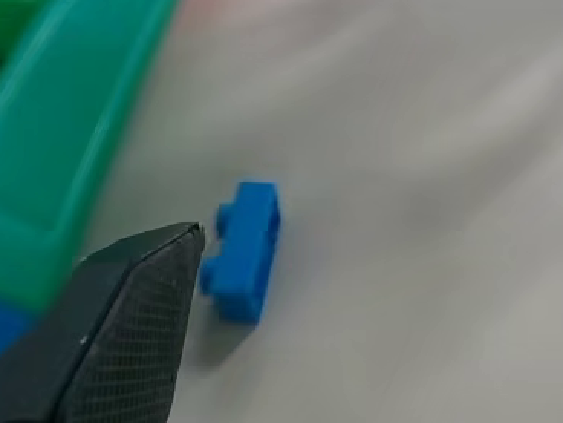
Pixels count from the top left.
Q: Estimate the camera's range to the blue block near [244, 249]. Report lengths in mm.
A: 146 mm from the camera.
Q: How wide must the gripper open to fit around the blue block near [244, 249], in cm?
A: Around 1.5 cm across.
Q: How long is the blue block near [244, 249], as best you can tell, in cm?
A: Roughly 3.7 cm.
